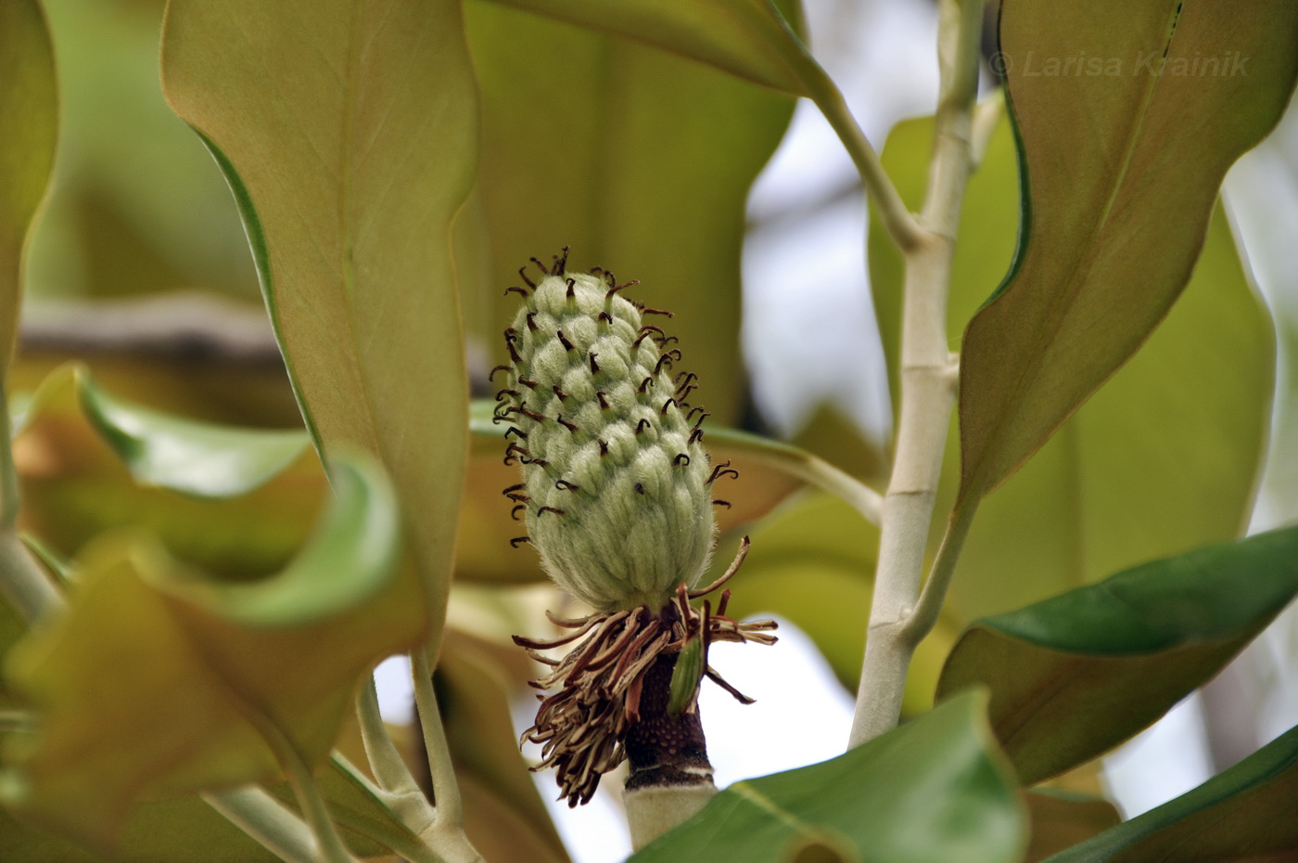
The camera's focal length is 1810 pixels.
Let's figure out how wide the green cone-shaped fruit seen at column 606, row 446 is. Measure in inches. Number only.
1.4
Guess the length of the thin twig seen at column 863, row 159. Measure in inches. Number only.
1.6
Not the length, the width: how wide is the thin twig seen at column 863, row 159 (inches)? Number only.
0.2
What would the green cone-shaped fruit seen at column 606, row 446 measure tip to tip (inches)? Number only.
2.4
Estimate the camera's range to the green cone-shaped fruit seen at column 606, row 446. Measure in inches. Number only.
12.0
